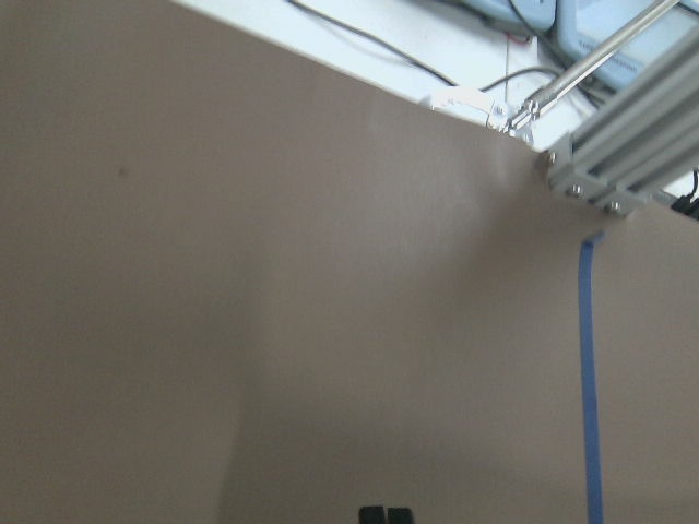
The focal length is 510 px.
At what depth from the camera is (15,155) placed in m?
0.231

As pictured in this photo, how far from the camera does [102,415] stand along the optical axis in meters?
0.204

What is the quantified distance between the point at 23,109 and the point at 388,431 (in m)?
0.232

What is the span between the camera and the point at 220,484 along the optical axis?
0.687 ft

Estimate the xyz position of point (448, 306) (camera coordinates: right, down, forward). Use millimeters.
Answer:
(55, 23, 283)

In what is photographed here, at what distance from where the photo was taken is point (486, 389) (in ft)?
0.888

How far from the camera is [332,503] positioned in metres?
0.222

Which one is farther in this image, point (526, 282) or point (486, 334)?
point (526, 282)

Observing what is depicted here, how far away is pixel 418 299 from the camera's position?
0.278m

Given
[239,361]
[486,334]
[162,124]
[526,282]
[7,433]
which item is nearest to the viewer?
[7,433]

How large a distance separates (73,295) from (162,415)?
2.53 inches

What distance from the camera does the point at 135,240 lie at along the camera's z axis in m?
0.236

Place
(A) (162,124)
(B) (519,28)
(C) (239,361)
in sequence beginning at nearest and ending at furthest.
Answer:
(C) (239,361)
(A) (162,124)
(B) (519,28)

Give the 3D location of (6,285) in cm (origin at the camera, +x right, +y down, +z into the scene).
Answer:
(-14.3, 0.8, 21.0)

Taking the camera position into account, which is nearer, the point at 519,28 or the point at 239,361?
the point at 239,361

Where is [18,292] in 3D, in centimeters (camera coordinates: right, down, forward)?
(-13.8, 1.1, 21.1)

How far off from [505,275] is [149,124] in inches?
8.50

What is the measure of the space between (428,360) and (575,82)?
1.296ft

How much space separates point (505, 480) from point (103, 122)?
0.269m

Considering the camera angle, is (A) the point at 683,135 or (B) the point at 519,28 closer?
(A) the point at 683,135

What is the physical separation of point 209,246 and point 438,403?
13.9cm

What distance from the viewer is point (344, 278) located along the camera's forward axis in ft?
0.874

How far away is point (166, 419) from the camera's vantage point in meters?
0.212
